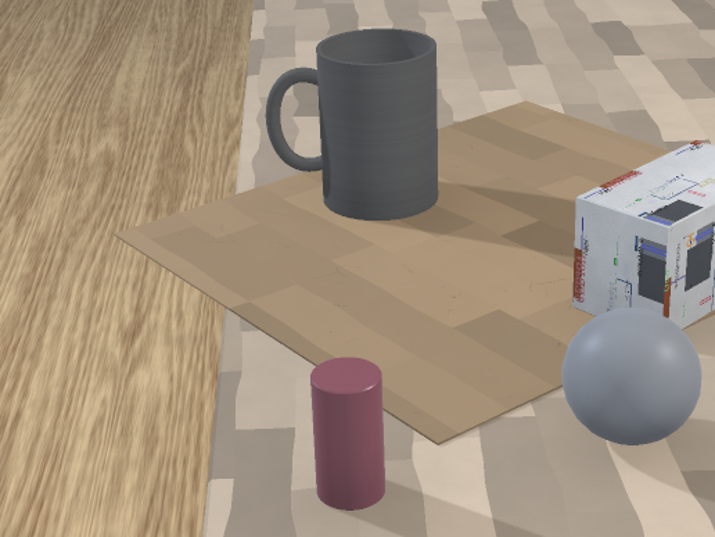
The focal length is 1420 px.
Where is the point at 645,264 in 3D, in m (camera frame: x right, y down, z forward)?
(0.157, -0.002, 0.784)

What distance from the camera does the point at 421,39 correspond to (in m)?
0.96

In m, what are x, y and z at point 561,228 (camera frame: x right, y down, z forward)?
(0.133, -0.026, 0.934)

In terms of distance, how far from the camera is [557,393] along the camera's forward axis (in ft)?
2.47

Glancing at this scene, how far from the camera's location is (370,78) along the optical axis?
0.91 m

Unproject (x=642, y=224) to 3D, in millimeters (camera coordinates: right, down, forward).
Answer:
(154, -24, 776)

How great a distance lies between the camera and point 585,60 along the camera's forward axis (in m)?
1.25

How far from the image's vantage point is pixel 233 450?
28.14 inches

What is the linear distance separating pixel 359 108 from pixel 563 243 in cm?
15.7

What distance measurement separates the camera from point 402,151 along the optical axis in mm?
936

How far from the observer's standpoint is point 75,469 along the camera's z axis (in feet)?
6.53

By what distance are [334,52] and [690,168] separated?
0.865 ft

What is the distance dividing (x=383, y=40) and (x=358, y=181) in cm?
10.5

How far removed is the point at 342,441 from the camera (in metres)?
0.65

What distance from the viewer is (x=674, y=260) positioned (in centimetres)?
77.8
